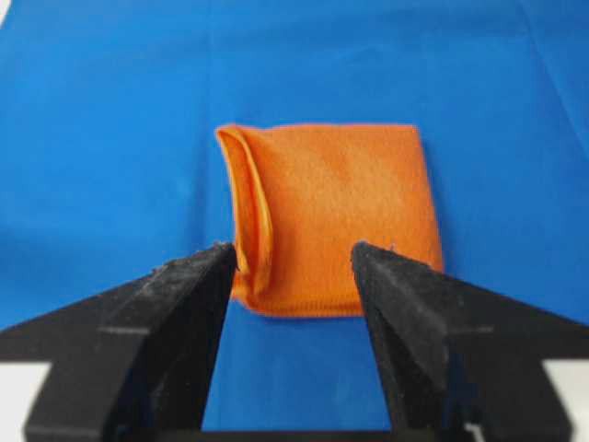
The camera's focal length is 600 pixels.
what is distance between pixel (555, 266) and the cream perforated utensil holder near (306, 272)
Not visible
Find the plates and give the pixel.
Not in frame
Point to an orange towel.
(336, 212)
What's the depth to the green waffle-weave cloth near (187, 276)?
Not in frame
